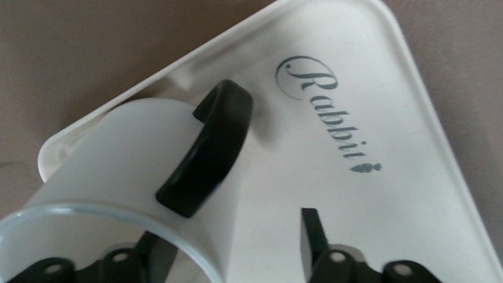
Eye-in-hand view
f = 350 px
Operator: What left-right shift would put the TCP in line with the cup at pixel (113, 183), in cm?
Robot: left 4.1 cm
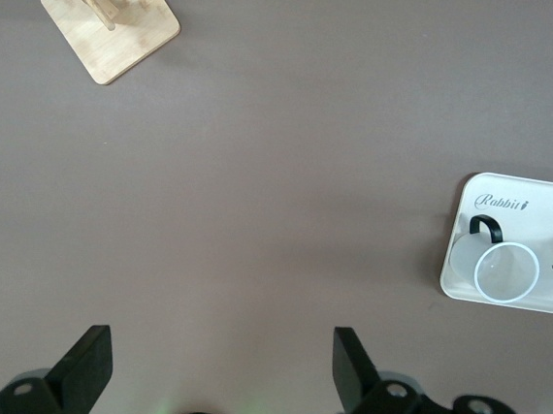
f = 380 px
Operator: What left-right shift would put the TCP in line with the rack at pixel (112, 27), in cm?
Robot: left 14.9 cm
